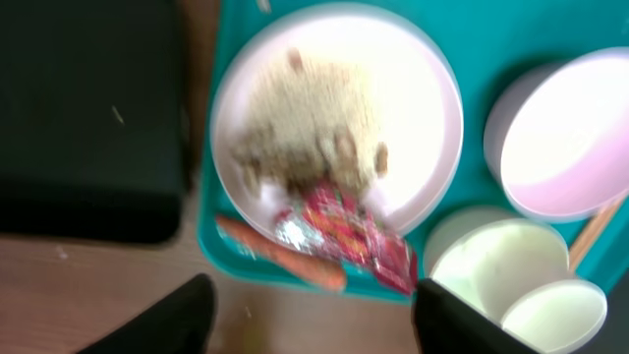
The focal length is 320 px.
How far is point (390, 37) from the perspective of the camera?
21.7 centimetres

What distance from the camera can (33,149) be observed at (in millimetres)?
244

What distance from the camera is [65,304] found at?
309 millimetres

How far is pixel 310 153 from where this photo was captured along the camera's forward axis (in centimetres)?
24.1

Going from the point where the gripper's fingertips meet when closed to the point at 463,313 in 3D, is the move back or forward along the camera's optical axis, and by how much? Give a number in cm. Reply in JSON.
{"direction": "back", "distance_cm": 2.5}

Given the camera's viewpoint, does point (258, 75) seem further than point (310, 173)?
No

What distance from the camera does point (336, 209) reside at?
0.23m

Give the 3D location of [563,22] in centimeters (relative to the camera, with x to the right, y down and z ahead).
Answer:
(18.2, -11.4, 23.2)

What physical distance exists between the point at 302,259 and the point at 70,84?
0.721 feet

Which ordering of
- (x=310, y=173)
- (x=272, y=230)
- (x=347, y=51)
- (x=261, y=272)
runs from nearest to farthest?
1. (x=347, y=51)
2. (x=310, y=173)
3. (x=272, y=230)
4. (x=261, y=272)

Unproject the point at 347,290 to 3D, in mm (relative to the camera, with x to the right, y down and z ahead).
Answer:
(32, 110, 313)

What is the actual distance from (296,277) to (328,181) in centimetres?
11.0

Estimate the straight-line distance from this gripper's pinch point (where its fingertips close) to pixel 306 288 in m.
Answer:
0.23

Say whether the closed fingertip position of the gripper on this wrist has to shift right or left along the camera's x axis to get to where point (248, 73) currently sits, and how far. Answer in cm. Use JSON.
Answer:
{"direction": "left", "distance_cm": 4.5}

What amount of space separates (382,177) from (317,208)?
0.07 m

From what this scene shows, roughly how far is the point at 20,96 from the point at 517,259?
1.291 feet

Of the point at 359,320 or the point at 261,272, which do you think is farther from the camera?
the point at 359,320

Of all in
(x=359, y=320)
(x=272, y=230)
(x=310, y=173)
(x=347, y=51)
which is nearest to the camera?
(x=347, y=51)

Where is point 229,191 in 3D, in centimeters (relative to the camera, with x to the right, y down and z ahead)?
(-6.7, 1.0, 25.0)

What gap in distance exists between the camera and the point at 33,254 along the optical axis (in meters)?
0.28

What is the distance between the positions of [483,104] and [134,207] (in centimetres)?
30.0

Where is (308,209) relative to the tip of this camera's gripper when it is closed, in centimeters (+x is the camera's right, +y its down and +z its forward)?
(-0.4, -1.1, 13.7)

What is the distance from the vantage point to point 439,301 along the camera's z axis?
0.08 m

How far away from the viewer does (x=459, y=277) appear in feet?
0.92

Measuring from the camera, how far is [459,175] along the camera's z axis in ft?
0.91

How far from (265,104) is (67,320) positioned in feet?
0.99

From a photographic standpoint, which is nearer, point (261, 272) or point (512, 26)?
point (512, 26)
